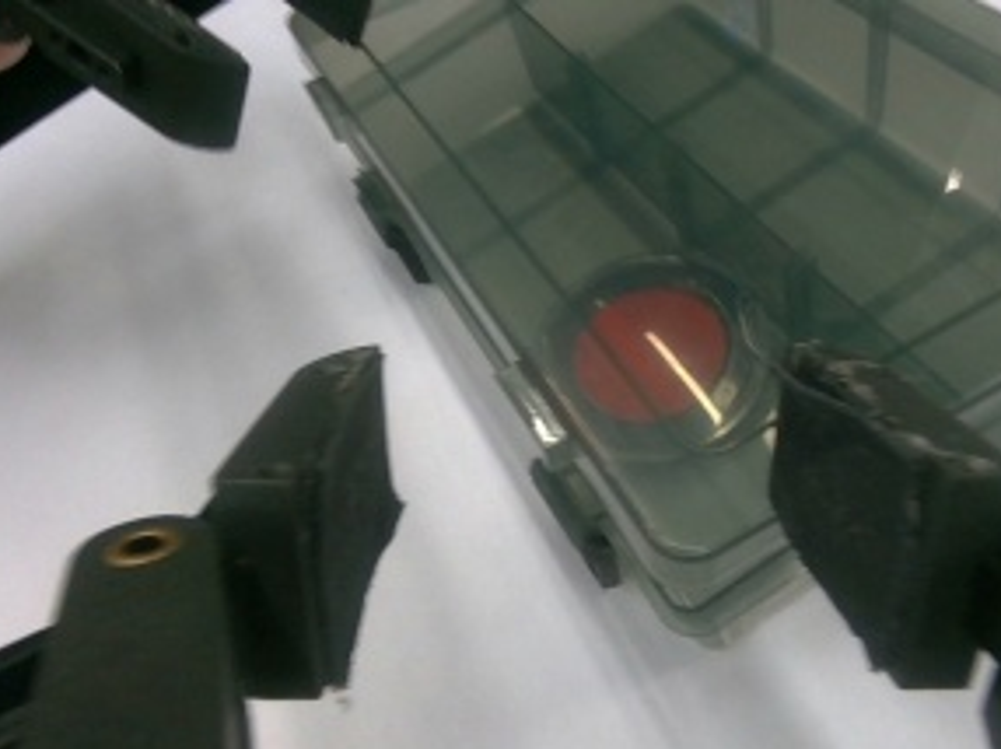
- For a 1.2 in opening, is the red disc seen at x=656, y=341 narrow enough?
(A) Yes
(B) No
- (B)
